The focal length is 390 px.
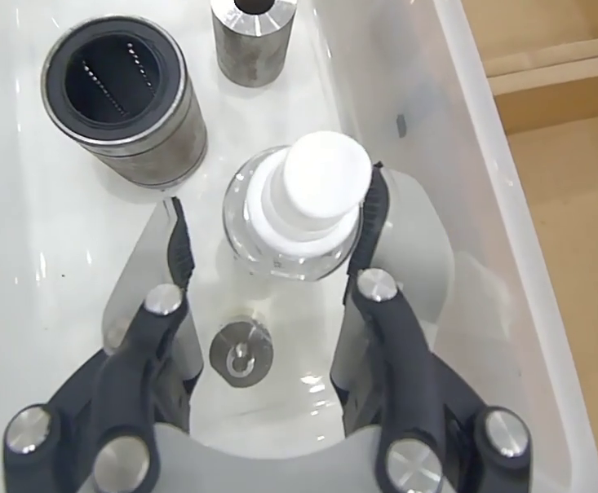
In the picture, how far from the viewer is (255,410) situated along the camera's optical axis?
198 millimetres

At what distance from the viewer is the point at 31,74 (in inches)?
7.43

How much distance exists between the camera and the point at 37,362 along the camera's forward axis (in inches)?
7.16

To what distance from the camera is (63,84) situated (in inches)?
4.99

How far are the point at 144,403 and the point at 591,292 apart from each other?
23.7cm

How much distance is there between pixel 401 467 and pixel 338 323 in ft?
0.470

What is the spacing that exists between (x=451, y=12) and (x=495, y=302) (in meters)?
0.094

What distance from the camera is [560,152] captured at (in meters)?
0.218

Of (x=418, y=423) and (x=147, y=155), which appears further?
(x=147, y=155)

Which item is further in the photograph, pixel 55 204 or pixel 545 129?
pixel 545 129

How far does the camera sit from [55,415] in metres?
0.070

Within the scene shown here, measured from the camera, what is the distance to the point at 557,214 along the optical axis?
215mm

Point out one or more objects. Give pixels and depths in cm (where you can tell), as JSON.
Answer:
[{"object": "clear plastic bin", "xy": [456, 54]}, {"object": "white cap", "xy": [313, 182]}, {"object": "steel bushing", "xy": [257, 24], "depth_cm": 15.4}, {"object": "black bore", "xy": [123, 101], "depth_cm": 17.5}]

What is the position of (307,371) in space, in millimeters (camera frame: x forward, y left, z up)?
(201, -3, -62)

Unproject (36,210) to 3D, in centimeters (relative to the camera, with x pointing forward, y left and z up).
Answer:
(18.6, 13.1, 1.7)

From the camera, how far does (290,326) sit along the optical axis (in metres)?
0.201

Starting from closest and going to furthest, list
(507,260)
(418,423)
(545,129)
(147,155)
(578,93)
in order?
(418,423)
(507,260)
(147,155)
(578,93)
(545,129)

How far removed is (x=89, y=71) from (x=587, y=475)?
0.695 feet
